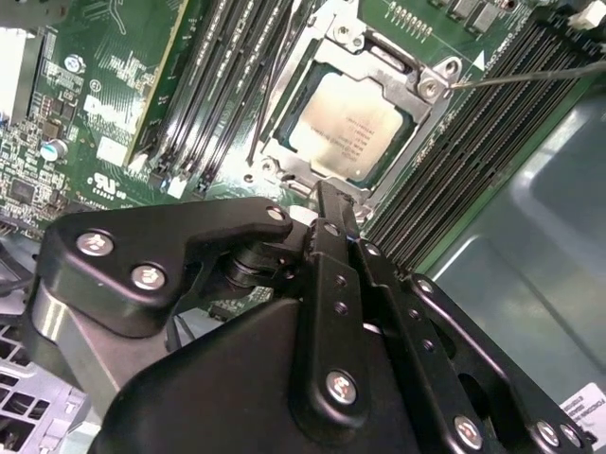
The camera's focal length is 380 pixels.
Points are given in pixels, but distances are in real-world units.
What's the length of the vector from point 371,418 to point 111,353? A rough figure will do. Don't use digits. forty-eight millimetres
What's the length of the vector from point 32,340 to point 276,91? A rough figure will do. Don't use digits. one hundred thirty-eight millimetres
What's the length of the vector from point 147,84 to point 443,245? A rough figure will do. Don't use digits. one hundred seventy-eight millimetres
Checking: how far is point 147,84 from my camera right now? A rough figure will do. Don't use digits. one hundred seventy-four millimetres
